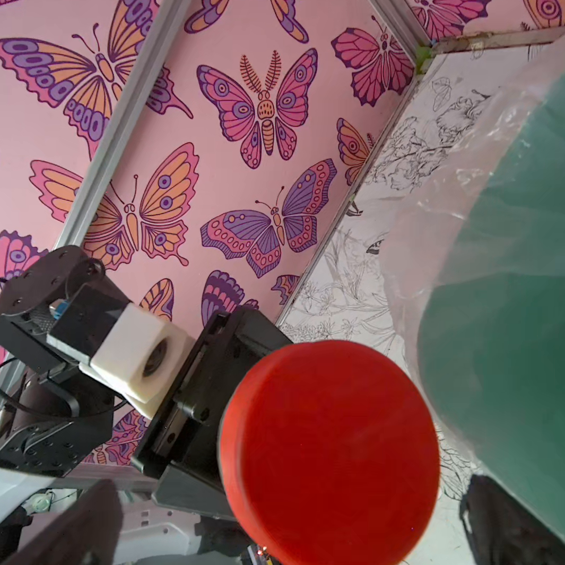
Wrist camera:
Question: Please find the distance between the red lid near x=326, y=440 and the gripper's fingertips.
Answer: 17 millimeters

